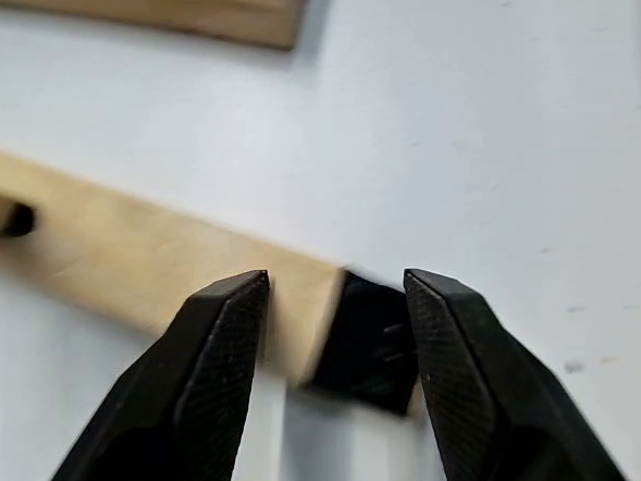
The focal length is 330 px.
**Question:** Looking at this photo, would you say point column 36, row 168 is nearer to the camera than point column 444, row 338?
**Answer:** no

**Question:** Looking at this photo, would you say point column 540, row 383 is nearer to the camera than point column 226, row 242?
**Answer:** yes

**Question:** Looking at this photo, would you say point column 454, row 476 is nearer to the camera than point column 247, row 248?
**Answer:** yes

**Question:** Say the depth of point column 480, row 321. Roughly is fine.
**Answer:** The estimated depth of point column 480, row 321 from the camera is 7 cm.

**Question:** distance from point column 36, row 168 to point column 444, row 338? Roughly is fine.
**Answer:** The straight-line distance between point column 36, row 168 and point column 444, row 338 is 13 cm.

**Question:** Now find how far point column 480, row 321 is from point column 247, row 248. Roughly is fine.
**Answer:** Going straight from point column 247, row 248 to point column 480, row 321 covers 7 cm.

